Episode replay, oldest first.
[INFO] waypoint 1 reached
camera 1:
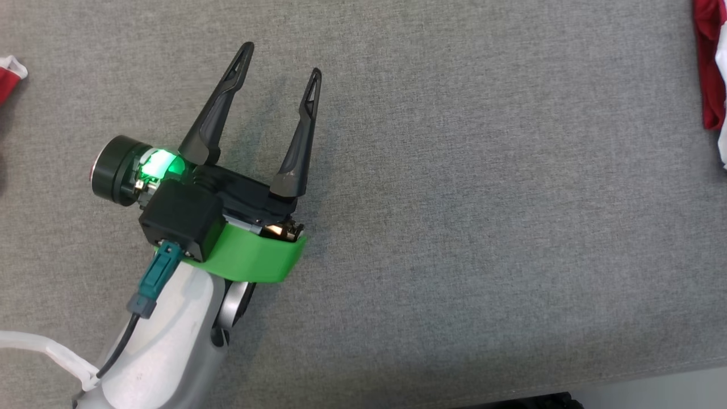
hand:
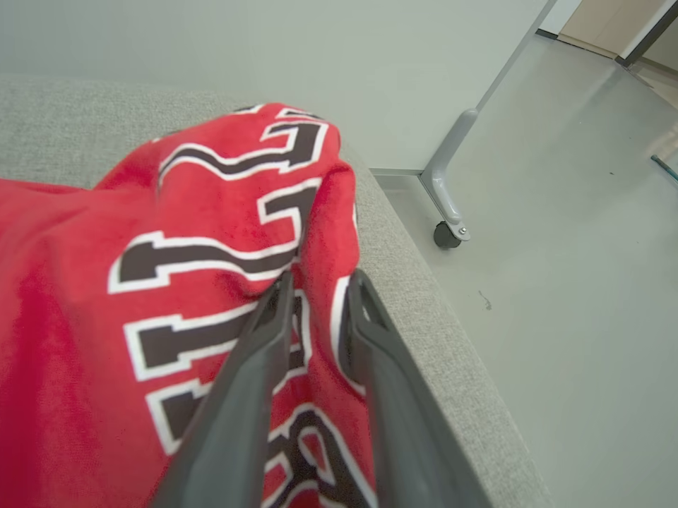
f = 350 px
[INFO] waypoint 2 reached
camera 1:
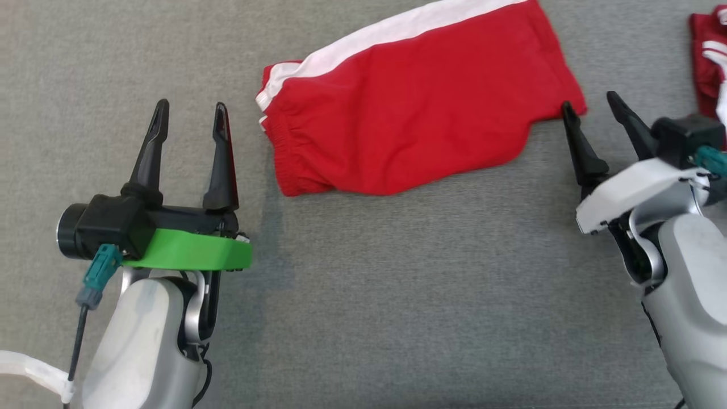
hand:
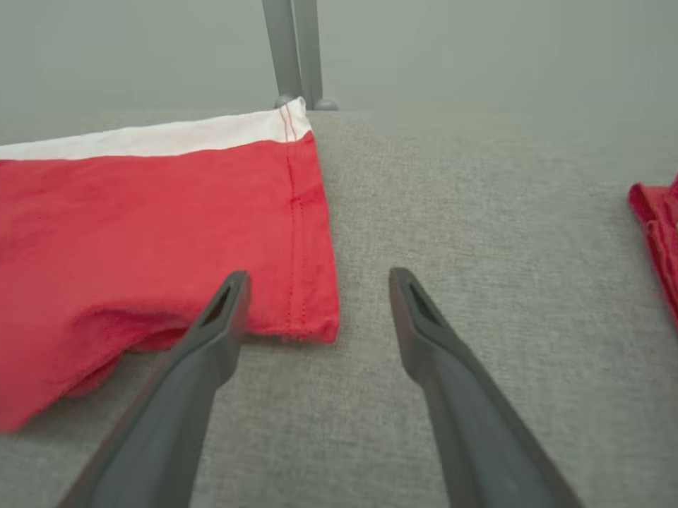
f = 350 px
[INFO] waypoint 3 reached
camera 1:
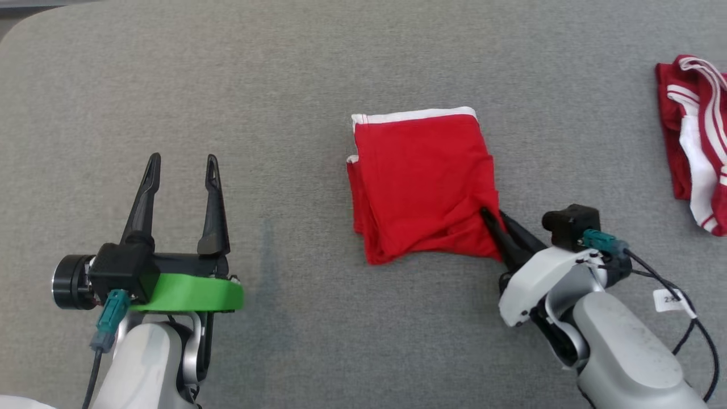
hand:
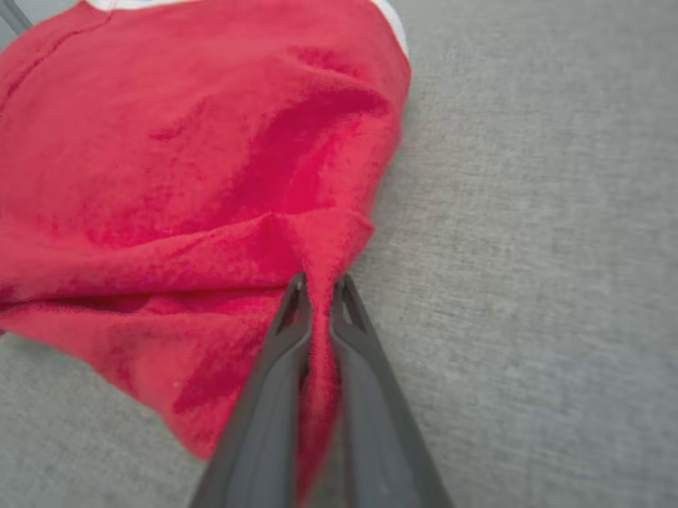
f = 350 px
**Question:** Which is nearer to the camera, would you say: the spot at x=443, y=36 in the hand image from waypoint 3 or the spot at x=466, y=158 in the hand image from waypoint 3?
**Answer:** The spot at x=466, y=158 in the hand image from waypoint 3 is in front.

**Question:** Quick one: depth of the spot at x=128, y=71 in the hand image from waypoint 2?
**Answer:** The camera is 564 mm from the spot at x=128, y=71 in the hand image from waypoint 2.

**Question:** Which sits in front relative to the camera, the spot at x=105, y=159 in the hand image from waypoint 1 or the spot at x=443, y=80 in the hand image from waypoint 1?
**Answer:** The spot at x=105, y=159 in the hand image from waypoint 1, it seems.

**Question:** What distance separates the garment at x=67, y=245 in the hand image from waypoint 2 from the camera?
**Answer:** The garment at x=67, y=245 in the hand image from waypoint 2 sits about 148 mm away.

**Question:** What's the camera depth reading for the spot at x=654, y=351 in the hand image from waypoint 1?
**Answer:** Somewhere near 854 mm.

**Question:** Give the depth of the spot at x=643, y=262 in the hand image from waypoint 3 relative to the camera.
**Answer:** 101 mm or so.

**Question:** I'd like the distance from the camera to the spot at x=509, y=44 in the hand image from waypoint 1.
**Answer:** Estimated at 638 mm.

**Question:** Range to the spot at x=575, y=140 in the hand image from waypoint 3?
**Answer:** 128 mm or so.

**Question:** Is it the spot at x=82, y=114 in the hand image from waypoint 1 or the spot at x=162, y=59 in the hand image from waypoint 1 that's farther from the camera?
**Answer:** the spot at x=162, y=59 in the hand image from waypoint 1

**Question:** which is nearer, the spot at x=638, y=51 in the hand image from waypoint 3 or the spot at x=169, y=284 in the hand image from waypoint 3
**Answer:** Looks like the spot at x=169, y=284 in the hand image from waypoint 3.

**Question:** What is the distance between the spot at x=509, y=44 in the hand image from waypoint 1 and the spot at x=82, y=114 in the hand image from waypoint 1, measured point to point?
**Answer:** Roughly 699 mm in a straight line.

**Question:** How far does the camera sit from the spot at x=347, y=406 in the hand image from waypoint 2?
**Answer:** Around 115 mm.

